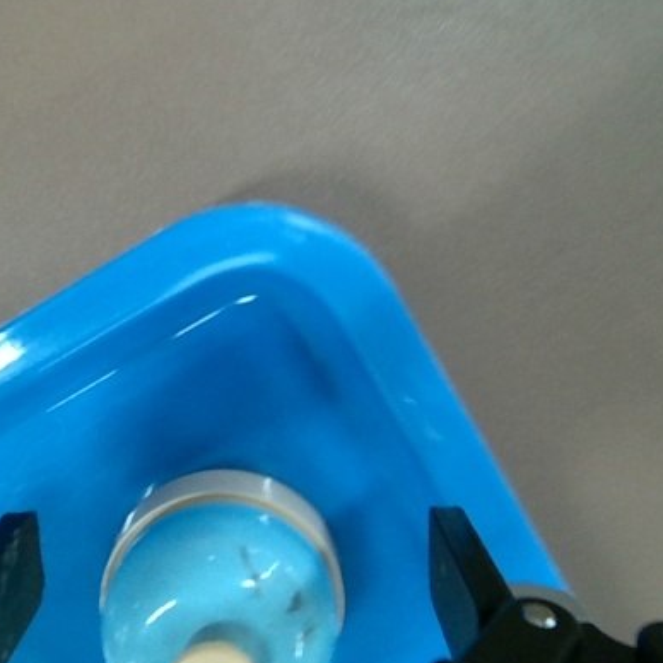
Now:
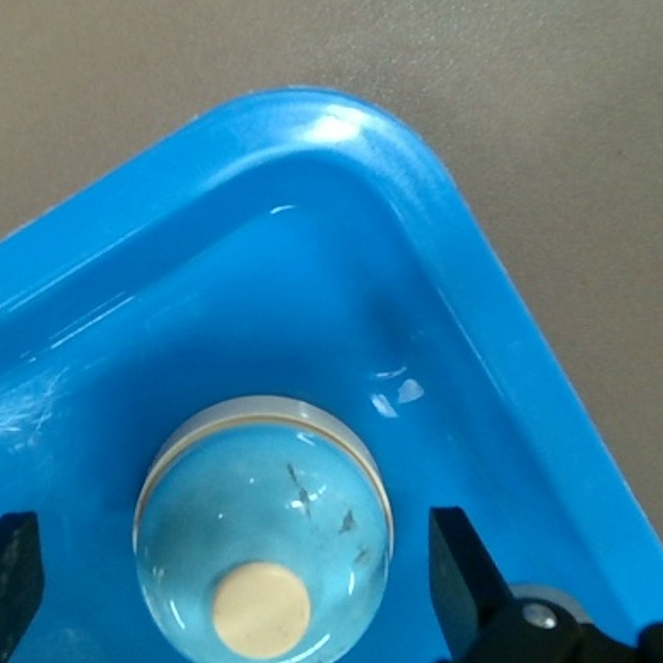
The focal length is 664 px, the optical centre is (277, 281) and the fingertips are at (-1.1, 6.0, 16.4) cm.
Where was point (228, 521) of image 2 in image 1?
[187, 598]
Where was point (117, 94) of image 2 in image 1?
[91, 189]
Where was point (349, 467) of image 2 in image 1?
[299, 543]
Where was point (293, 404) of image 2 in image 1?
[249, 478]
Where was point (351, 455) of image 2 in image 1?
[302, 530]
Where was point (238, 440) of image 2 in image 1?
[199, 517]
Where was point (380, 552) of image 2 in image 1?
[327, 627]
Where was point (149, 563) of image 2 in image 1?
[113, 627]
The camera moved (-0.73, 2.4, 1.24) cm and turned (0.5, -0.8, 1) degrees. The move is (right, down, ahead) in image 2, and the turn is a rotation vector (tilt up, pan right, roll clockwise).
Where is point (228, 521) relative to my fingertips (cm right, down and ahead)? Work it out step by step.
Match in image 1: (187, 598)
Lens distortion: small
Without the rotation = (187, 598) rotated by (-0.5, 0.8, -1) degrees = (202, 606)
Shift in y = 606 - 521 = 85 px
Pixels from centre = 606 - 281 = 325 px
Depth = (focal length * move down - pixels from centre * move ahead) / shift = (664 * 2.4 - 325 * 1.24) / 85 = (1593.6 - 403) / 85 = 1190.6 / 85 = 14.0 cm
Right of the camera = (x - centre x) * depth / focal length = (228 - 277) * 14.0 / 664 = -1.0 cm
Down from the camera = (y - centre y) * depth / focal length = (521 - 281) * 14.0 / 664 = 5.1 cm
From the fingertips = (right, down, depth) - fingertips = (-1.0, 5.1, 14.0) - (-1.1, 6.0, 16.4) = (0.1, -0.9, -2.4) cm
Between the fingers? maybe
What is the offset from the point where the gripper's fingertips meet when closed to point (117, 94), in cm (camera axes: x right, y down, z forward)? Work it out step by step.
Match in image 1: (91, 189)
Lens distortion: small
Without the rotation = (91, 189) rotated by (-0.5, 0.8, -1) degrees = (100, 198)
Shift in y = 198 - 94 = 104 px
Pixels from centre = 198 - 281 = -83 px
Depth = (focal length * move down - pixels from centre * move ahead) / shift = (664 * 2.4 - (-83) * 1.24) / 104 = (1593.6 - (-102.92)) / 104 = 1696.52 / 104 = 16.3 cm
Right of the camera = (x - centre x) * depth / focal length = (117 - 277) * 16.3 / 664 = -3.9 cm
Down from the camera = (y - centre y) * depth / focal length = (94 - 281) * 16.3 / 664 = -4.6 cm
From the fingertips = (right, down, depth) - fingertips = (-3.9, -4.6, 16.3) - (-1.1, 6.0, 16.4) = (-2.8, -10.6, -0.1) cm
Between the fingers? no
